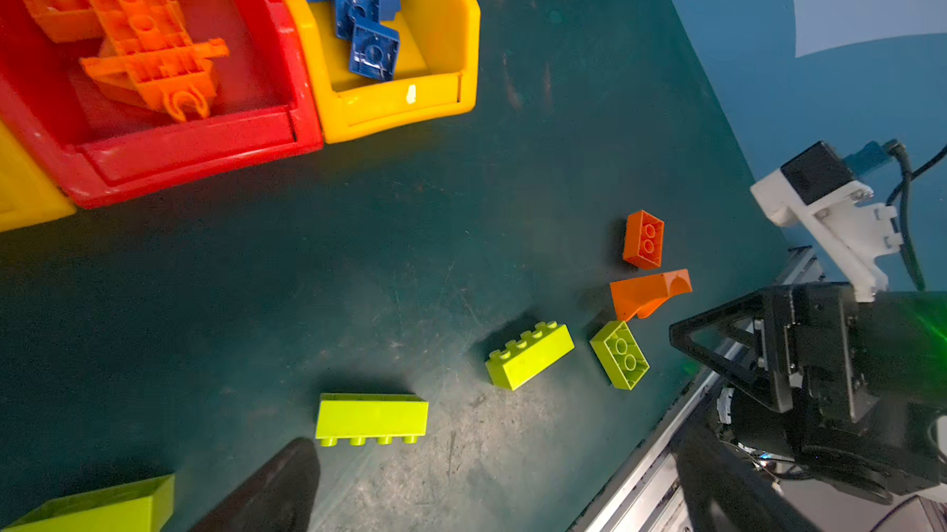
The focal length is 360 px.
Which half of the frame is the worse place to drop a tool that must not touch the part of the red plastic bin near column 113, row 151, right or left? left
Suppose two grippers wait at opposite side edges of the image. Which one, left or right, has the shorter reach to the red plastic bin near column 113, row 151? left
